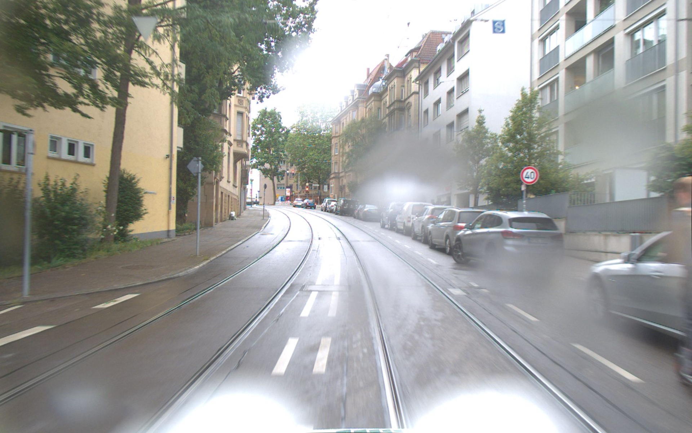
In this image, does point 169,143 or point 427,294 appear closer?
point 427,294

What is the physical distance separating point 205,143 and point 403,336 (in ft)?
95.1

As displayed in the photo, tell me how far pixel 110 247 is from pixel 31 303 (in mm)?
8501

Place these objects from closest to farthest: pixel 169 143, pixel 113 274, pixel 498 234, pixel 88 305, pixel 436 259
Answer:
pixel 88 305 < pixel 113 274 < pixel 498 234 < pixel 436 259 < pixel 169 143

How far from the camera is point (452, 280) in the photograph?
12900 millimetres

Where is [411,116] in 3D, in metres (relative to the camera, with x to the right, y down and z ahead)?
(6.80, -10.41, 65.74)

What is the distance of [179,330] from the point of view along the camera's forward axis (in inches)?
296

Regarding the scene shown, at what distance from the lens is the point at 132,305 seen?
380 inches

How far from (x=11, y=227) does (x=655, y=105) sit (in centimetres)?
2265

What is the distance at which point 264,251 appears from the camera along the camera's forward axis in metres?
20.7

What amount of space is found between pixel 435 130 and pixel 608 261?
4800 cm

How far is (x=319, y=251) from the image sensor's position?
823 inches

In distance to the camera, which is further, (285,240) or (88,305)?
(285,240)

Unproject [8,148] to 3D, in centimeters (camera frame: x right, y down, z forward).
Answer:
(-1060, -188, 1796)

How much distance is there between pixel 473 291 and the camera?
11560mm

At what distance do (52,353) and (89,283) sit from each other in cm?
643

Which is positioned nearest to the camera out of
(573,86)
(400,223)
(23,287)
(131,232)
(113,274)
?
(23,287)

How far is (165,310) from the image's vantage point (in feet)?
28.8

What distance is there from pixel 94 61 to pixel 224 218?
96.5 feet

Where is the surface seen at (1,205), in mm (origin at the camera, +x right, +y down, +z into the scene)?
(-8261, -156, 13716)

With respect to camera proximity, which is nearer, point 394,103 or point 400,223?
point 400,223

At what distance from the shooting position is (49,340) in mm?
6917

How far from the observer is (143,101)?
78.4 ft
